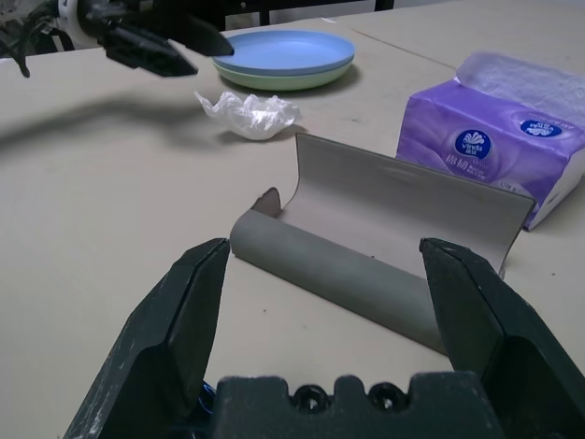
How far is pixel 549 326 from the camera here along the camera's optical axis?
0.659 feet

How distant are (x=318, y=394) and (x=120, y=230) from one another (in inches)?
9.00

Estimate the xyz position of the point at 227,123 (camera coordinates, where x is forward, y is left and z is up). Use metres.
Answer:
(0.346, 0.061, 0.090)

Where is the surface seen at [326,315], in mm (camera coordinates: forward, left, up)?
(203, -19, -53)

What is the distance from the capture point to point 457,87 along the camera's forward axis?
0.296 m

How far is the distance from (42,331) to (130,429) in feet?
0.519

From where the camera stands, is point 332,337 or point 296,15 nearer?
point 332,337

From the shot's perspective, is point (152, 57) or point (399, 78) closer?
point (152, 57)

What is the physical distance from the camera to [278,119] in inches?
13.74

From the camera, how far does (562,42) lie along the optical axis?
0.660 metres

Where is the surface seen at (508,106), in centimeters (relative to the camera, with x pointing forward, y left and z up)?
(26.8, -15.7, 8.2)

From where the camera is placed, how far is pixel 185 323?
8.6 centimetres

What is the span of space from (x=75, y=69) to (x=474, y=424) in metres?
0.604

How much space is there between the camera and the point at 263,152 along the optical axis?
34.2cm

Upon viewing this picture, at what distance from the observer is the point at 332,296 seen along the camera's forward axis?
0.208 m

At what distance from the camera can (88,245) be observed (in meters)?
0.240

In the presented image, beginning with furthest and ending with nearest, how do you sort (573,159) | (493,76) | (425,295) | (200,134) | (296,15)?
(296,15) > (200,134) > (493,76) > (573,159) > (425,295)

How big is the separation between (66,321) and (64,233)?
78 millimetres

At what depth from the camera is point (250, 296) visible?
0.694 ft

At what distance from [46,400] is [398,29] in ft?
2.579

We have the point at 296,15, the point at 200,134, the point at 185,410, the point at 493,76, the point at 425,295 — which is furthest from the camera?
the point at 296,15

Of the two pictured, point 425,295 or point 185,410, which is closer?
point 185,410

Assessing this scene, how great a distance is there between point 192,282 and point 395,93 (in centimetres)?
43.0
